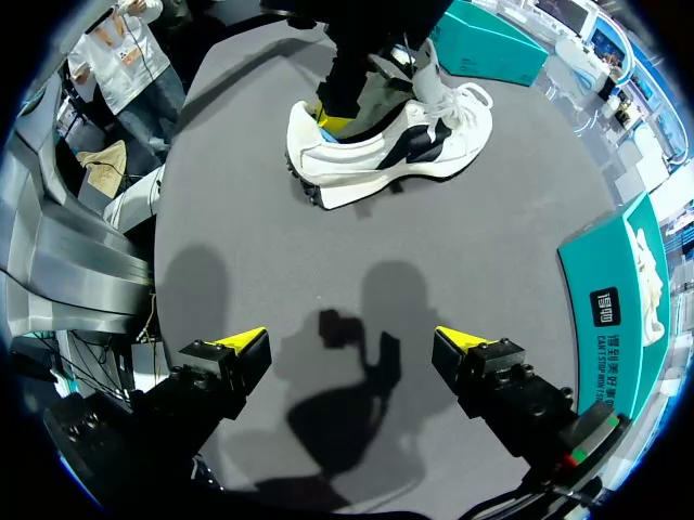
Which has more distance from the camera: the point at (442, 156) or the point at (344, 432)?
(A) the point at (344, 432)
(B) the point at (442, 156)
B
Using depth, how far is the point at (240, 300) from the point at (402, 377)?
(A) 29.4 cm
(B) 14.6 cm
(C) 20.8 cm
C
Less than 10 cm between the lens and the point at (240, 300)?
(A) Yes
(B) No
B
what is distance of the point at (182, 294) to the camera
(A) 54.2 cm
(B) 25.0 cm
B
